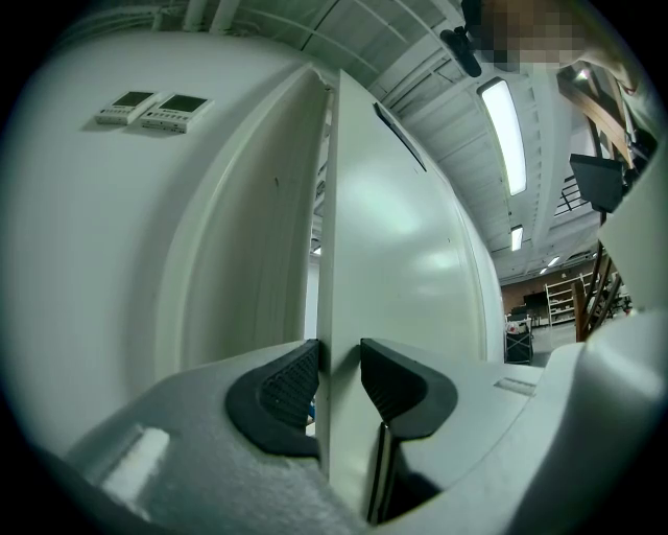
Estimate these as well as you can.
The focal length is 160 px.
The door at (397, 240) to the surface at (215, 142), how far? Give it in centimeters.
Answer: 24.3 cm
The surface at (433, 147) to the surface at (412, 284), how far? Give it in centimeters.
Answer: 153.9 cm
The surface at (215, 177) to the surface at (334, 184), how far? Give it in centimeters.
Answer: 12.3 cm
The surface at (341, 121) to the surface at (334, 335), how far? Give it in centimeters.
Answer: 25.2 cm
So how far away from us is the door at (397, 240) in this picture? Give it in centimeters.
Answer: 16.1 cm
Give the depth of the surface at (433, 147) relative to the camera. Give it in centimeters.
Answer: 102.6 cm
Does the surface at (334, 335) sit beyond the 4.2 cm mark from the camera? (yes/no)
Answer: yes
